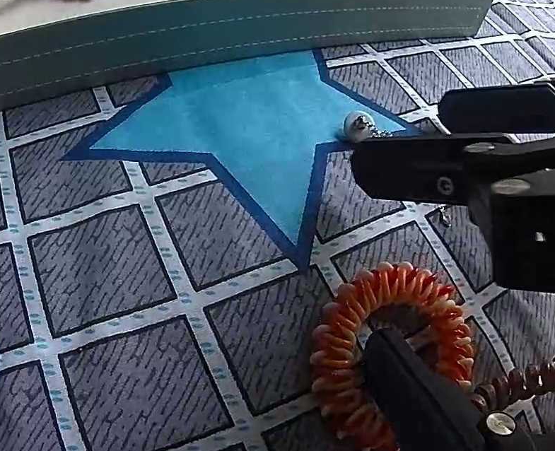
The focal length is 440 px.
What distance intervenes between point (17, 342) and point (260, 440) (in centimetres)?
7.2

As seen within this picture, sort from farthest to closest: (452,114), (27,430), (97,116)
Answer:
1. (452,114)
2. (97,116)
3. (27,430)

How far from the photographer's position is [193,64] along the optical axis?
0.553ft

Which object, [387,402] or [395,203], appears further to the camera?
[395,203]

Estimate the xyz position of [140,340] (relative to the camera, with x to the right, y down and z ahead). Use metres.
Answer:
(-0.036, 0.032, 0.111)

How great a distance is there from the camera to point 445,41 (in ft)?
0.736

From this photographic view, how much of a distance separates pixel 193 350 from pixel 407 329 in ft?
0.213

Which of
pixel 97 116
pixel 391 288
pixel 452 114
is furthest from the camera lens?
pixel 452 114

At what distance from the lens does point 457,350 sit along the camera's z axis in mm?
121

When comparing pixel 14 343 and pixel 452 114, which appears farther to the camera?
pixel 452 114

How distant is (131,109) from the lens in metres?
0.153

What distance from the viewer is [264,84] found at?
0.172 meters

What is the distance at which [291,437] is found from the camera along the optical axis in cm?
10.7

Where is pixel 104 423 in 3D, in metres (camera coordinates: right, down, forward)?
(-0.042, 0.052, 0.098)

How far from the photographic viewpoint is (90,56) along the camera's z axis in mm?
141

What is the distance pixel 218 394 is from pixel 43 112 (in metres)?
0.121

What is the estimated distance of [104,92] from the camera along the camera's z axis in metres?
0.155

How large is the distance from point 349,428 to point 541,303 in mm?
93

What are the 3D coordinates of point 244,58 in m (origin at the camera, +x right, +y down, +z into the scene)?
(-0.012, -0.072, 0.178)

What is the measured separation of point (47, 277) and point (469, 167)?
11.8 centimetres

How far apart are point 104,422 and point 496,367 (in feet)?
0.399

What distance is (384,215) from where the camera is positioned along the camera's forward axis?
0.490 ft
